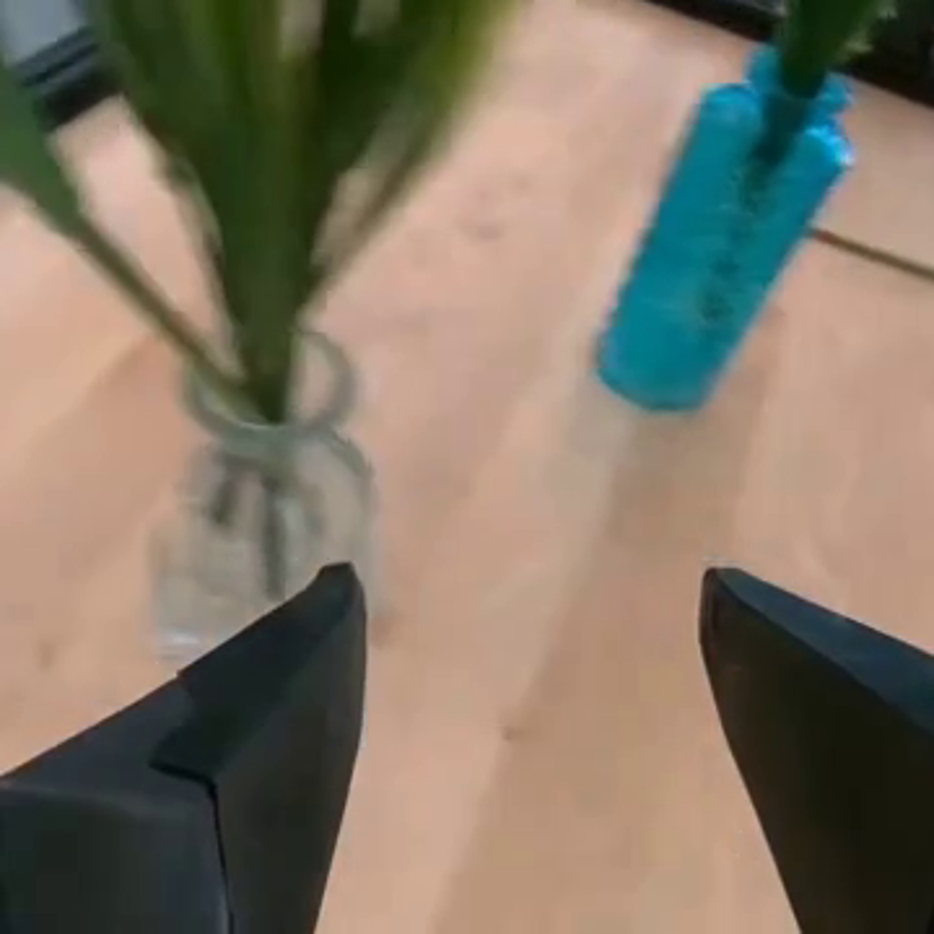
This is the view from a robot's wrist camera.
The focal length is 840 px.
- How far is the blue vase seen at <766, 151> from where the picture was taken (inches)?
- 10.4 in
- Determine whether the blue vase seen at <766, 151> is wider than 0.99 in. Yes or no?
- yes
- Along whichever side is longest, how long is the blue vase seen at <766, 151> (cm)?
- 12.5 cm
